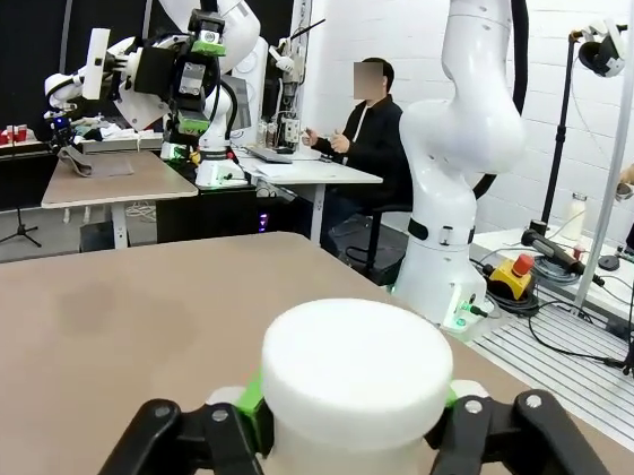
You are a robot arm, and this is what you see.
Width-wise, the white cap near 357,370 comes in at 4.7 cm.
